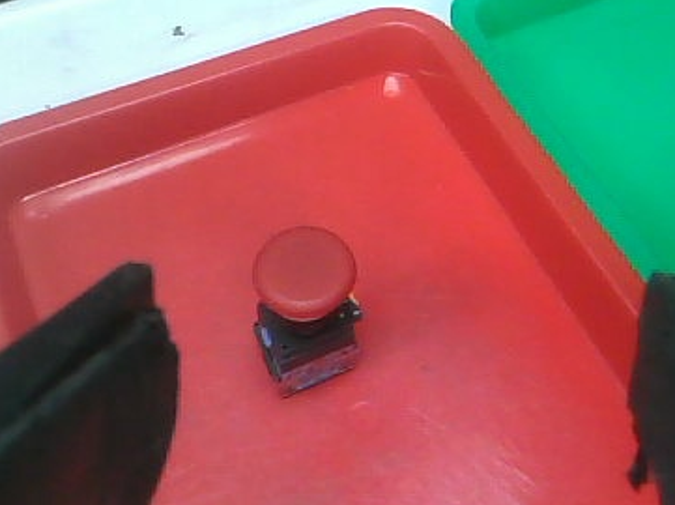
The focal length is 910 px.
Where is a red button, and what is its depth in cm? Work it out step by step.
Location: (305, 272)
Endpoints: (270, 307), (340, 237)
Size in the image = √((340 − 270)² + (307 − 237)²) = 99 px
Real size ≈ 3.7 cm
Depth = focal length × real size ÷ size in the image = 910 × 3.7 ÷ 99 = 34.0 cm
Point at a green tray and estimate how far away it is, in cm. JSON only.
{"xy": [649, 47], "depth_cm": 53.5}
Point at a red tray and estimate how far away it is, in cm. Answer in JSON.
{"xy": [445, 477], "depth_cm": 36.9}
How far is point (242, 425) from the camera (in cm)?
37.7
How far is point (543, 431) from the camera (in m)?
0.38
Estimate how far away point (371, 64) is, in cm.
49.7
